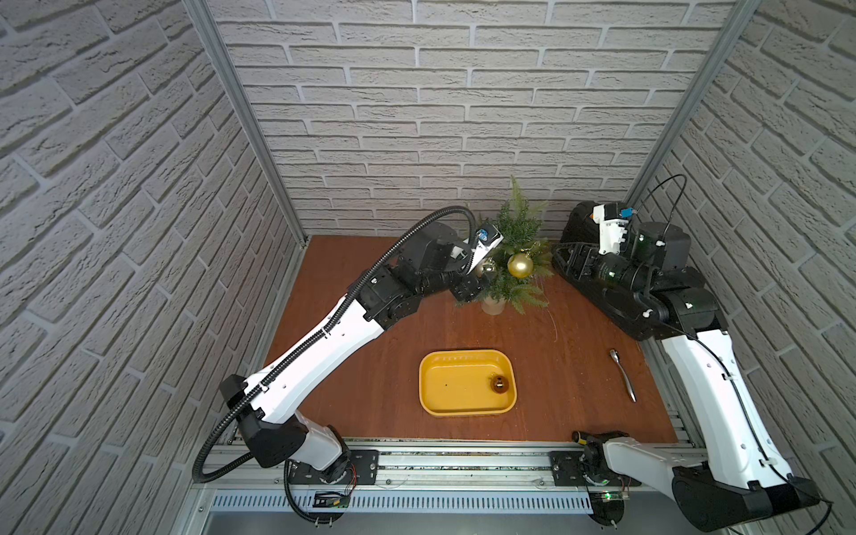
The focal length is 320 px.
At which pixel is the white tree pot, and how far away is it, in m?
(490, 307), 1.003 m
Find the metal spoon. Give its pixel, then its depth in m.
(615, 354), 0.921 m
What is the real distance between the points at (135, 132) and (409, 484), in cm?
89.0
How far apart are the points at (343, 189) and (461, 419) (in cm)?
81.5
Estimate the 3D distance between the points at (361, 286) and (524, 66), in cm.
71.7
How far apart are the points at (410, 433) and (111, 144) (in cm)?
81.8
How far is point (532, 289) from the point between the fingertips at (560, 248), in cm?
18.7
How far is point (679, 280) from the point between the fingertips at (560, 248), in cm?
22.8
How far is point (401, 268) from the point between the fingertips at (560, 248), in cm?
36.4
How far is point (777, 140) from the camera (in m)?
0.642
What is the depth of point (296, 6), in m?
0.720
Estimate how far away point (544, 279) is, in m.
1.113
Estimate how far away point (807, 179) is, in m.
0.587
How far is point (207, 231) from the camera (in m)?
0.761
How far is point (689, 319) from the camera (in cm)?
43.1
